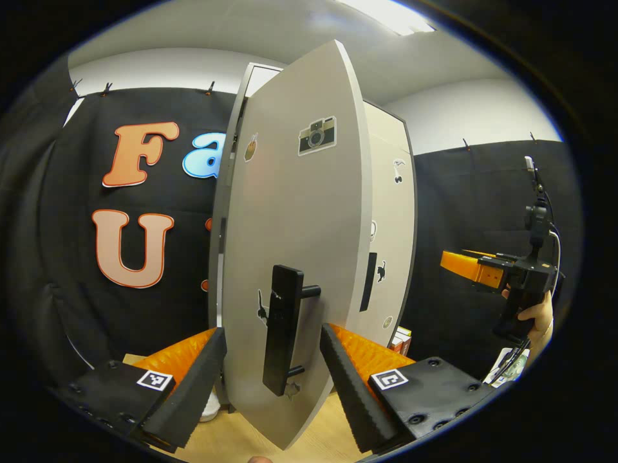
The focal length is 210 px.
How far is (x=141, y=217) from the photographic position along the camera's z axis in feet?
1.713

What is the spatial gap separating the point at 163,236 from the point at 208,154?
375 millimetres

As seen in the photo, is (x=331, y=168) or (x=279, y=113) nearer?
(x=331, y=168)

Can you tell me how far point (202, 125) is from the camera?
0.629 m

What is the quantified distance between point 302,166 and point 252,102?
0.257m

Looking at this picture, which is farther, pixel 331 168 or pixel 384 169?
pixel 384 169

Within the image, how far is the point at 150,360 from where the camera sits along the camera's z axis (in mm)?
65

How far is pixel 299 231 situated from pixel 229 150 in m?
0.227

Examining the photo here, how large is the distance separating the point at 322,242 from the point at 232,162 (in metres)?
0.255

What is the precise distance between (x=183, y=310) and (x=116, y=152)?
734mm

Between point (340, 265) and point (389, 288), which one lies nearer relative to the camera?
point (340, 265)

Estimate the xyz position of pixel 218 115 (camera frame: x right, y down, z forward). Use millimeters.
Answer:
(-349, -554, 664)

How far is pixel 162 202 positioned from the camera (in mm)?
562

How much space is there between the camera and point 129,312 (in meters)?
0.489

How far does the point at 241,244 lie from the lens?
271 millimetres

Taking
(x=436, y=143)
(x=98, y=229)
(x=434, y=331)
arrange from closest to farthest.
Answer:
(x=98, y=229) < (x=434, y=331) < (x=436, y=143)

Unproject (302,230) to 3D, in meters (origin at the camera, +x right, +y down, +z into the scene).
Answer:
(-0.006, -0.001, 0.184)

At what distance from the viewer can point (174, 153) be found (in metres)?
0.573

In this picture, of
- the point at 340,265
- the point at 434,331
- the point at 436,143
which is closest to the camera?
the point at 340,265

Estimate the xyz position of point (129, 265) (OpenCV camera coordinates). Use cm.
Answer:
(-60.8, 13.5, 50.0)

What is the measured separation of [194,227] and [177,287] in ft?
0.836

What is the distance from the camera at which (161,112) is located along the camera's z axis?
52.8 centimetres

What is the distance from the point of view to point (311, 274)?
6.67 inches
